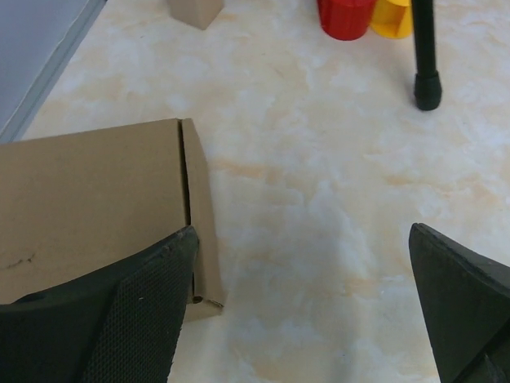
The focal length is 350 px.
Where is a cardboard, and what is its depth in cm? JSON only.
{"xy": [194, 6], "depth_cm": 26.2}
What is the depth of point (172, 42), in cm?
26.4
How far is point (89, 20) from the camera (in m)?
0.28
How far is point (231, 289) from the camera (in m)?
0.20
